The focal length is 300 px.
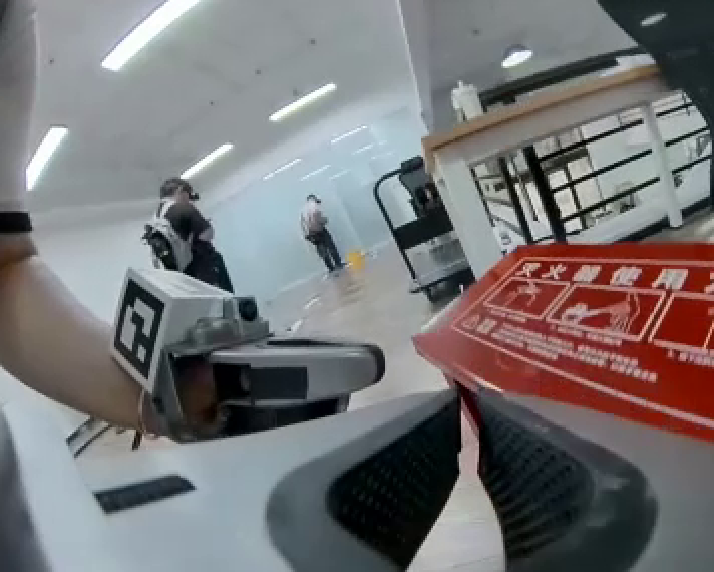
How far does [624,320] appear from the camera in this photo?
14.4 cm

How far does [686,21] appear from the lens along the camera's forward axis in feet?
0.794

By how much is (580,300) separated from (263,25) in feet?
16.171

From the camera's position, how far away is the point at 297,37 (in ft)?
12.523

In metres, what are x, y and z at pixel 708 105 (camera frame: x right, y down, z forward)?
(0.632, -0.336, 0.246)

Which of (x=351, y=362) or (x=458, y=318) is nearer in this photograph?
(x=351, y=362)

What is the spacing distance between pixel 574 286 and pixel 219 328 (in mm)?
273

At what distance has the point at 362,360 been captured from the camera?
0.189m

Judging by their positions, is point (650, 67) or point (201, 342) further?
point (650, 67)

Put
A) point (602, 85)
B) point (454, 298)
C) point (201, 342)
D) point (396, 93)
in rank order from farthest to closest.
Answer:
1. point (396, 93)
2. point (454, 298)
3. point (602, 85)
4. point (201, 342)

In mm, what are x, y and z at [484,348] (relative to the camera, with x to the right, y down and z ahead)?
(99, 53, 228)

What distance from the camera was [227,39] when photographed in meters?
3.469

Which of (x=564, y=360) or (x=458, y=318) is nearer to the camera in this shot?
(x=564, y=360)

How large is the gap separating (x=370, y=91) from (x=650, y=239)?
562.5 centimetres

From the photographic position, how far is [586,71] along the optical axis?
3.163 feet

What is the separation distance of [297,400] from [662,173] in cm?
174.1

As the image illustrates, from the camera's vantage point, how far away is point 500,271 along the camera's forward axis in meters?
0.314

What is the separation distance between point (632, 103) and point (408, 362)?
133.1 centimetres

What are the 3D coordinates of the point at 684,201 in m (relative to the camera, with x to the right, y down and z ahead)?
(1.692, -0.410, 0.933)

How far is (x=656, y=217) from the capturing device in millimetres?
1006

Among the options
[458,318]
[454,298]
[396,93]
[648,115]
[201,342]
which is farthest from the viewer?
[396,93]

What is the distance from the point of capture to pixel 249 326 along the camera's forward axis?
24.9cm

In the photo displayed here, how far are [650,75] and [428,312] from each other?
1.624 meters
